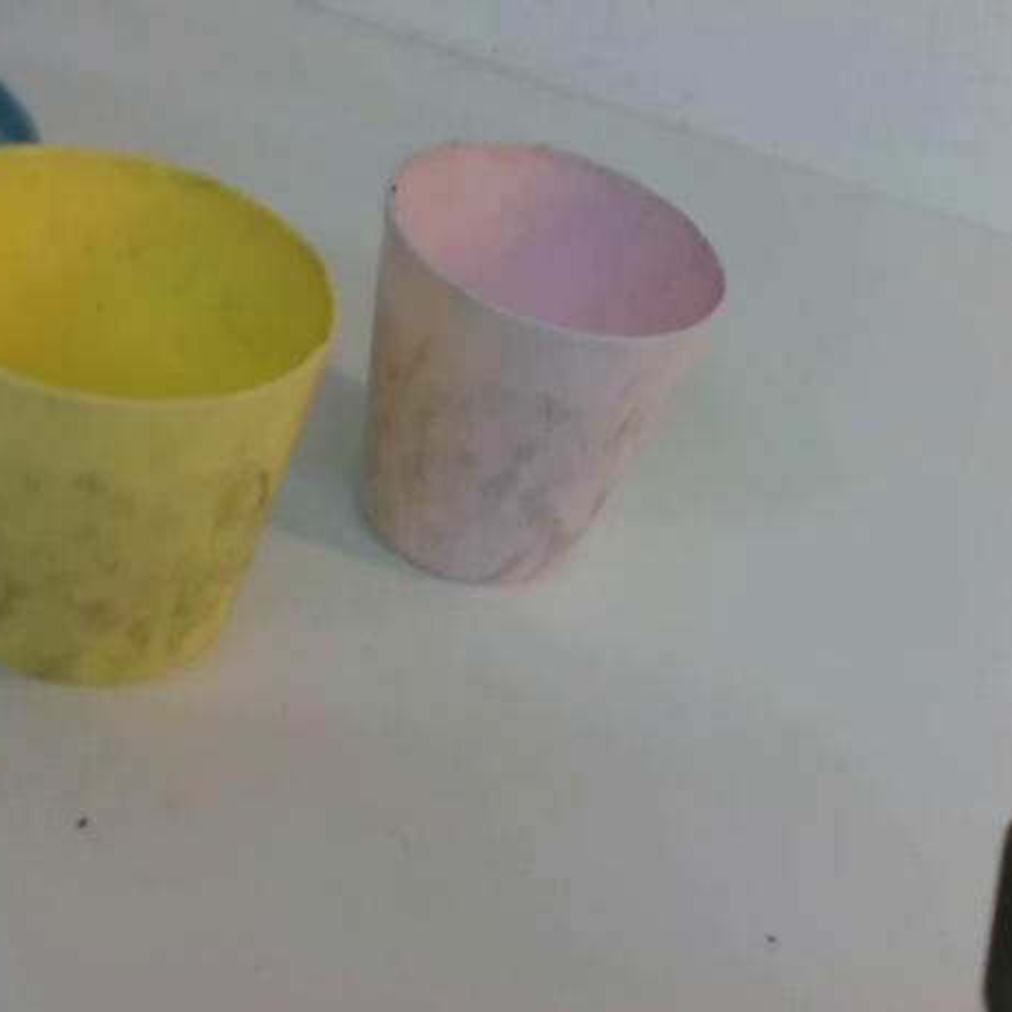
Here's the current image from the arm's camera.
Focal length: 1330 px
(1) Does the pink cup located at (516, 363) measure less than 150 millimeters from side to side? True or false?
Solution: True
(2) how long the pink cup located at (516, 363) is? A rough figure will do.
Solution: The length of the pink cup located at (516, 363) is about 120 millimeters.
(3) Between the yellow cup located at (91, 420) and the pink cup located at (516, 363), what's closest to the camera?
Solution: Between the pink cup located at (516, 363) and the yellow cup located at (91, 420), the nearer to the camera turns out to be the yellow cup.
